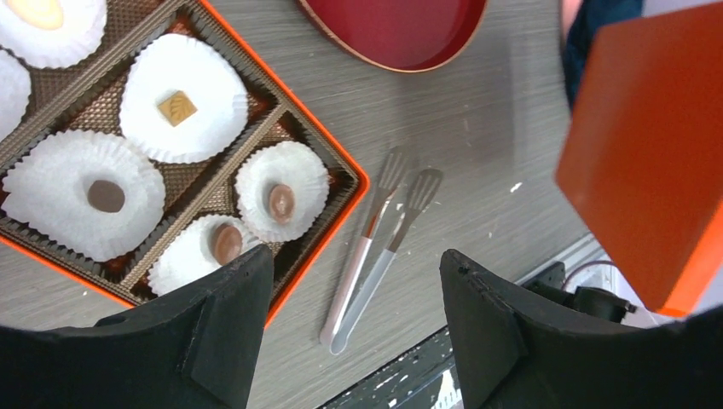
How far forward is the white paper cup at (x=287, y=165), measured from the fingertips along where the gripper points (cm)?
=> Roughly 17.7 centimetres.
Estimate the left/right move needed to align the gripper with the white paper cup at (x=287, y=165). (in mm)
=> Left: 68 millimetres.
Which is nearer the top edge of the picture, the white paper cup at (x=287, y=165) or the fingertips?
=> The white paper cup at (x=287, y=165).
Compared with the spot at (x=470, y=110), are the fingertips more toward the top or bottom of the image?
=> Bottom.
